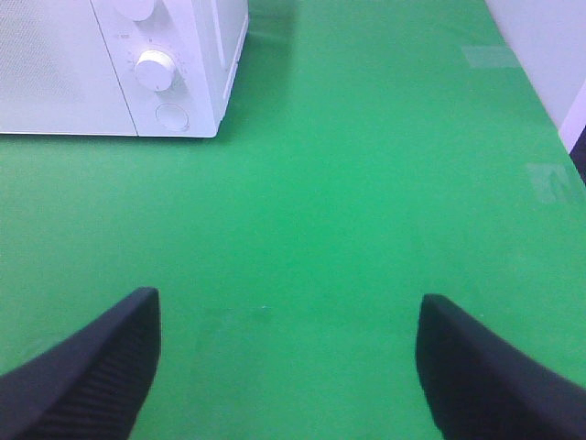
Query: If I flick the round white button at (156, 68) sideways toward whichever left-or-right border of the image is farthest, does it go left or right?
Result: Right
Query: Tapping the white box-shaped microwave oven at (126, 68) on its right edge sends it which way, away from the centre or toward the centre of the image?
Result: Away from the centre
Query: Should a hand pushing the round white button at (156, 68) toward the gripper rest on its right side, camera's view?
Result: No
Query: If the white box-shaped microwave oven at (126, 68) were dragged vertically to the bottom of the photo, would the bottom-left quarter contain it?
Result: Yes
